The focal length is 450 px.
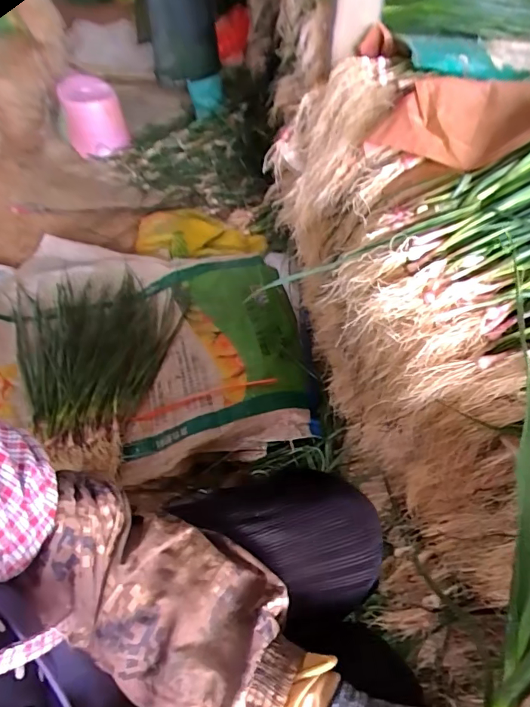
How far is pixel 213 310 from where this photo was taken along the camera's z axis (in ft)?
3.624

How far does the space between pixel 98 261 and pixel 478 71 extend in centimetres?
94.4

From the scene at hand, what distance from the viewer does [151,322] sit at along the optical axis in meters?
1.103

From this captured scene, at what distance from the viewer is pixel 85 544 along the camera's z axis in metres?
0.319

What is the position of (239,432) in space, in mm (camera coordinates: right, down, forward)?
(-50, 151, 867)

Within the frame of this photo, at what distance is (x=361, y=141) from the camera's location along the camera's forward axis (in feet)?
2.276

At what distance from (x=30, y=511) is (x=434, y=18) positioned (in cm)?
97.9

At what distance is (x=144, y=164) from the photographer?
5.052 feet

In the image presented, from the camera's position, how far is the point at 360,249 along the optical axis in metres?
0.602

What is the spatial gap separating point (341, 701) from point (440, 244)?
46.8 centimetres

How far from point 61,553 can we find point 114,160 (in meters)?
1.561

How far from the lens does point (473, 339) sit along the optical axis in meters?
0.496

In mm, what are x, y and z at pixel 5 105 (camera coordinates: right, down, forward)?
(-927, -884, 1603)

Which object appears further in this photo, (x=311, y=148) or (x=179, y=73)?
(x=179, y=73)

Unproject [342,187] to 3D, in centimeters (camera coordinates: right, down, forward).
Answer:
(12.4, -26.5, 71.5)

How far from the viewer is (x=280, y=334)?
1.009 m

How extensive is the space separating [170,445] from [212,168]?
3.465ft

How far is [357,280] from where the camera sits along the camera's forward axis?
58.7cm

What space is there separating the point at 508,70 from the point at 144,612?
34.29 inches

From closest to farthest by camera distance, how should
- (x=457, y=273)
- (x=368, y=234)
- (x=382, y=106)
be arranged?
(x=457, y=273)
(x=368, y=234)
(x=382, y=106)

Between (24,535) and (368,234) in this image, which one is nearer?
(24,535)

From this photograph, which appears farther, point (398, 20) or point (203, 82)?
point (203, 82)

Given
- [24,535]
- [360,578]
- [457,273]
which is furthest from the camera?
[457,273]
